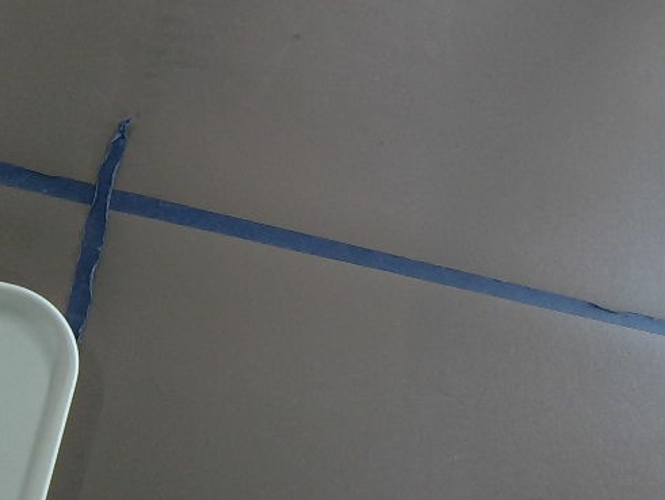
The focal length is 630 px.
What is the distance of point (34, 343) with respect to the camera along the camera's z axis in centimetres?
26.8

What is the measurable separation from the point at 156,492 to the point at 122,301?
88 millimetres

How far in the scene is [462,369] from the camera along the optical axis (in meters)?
0.35

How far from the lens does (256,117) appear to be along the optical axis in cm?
32.8

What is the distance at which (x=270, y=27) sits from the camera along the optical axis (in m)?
0.34

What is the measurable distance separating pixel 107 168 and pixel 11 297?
7.3cm

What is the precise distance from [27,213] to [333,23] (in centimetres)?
18.9

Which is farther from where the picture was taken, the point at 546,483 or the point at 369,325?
the point at 546,483

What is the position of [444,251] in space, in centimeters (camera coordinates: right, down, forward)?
(6.3, 0.1, 35.6)

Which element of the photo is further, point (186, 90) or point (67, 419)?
point (186, 90)

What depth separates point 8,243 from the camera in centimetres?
27.5

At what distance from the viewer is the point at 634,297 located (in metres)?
0.40

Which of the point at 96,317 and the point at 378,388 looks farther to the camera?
the point at 378,388

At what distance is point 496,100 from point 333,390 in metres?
0.20

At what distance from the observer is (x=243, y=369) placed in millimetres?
303

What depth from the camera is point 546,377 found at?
0.37m

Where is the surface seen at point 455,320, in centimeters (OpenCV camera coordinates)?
(6.9, 3.9, 35.1)

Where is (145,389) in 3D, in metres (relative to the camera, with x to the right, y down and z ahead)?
(-0.086, 0.064, 0.285)

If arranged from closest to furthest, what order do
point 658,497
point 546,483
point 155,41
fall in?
point 155,41
point 546,483
point 658,497

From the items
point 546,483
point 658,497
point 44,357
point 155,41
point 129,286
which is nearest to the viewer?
point 44,357

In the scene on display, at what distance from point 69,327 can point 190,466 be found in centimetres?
8.4

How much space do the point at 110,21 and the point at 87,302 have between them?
13.7 cm

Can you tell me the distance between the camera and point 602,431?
37.5 centimetres
